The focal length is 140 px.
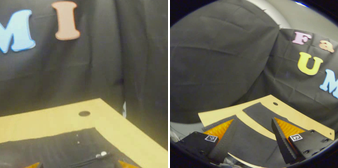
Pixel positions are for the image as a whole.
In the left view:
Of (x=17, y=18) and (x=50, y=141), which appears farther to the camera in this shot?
(x=17, y=18)

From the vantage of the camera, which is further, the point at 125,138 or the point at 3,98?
the point at 3,98

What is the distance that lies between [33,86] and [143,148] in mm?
701

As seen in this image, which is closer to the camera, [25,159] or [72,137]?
[25,159]

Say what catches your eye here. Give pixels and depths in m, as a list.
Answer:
- waist (78, 157): 0.320 m
- table (7, 129): 0.532 m

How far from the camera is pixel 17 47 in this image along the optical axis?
73.8cm

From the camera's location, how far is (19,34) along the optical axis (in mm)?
729

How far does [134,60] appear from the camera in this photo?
2.633ft

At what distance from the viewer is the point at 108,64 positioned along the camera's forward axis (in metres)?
0.92

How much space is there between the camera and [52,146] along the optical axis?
37.8 cm

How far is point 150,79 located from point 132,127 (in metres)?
0.34

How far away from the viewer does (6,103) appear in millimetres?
774

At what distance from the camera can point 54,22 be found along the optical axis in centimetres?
78.7

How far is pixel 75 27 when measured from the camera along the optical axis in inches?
33.13

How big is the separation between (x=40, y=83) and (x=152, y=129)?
737 millimetres

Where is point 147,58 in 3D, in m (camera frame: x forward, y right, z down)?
(0.706, 0.346, -0.167)

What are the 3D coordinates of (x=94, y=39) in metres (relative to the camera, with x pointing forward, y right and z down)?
(0.886, 0.069, -0.331)

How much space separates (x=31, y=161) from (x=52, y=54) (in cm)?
69.5
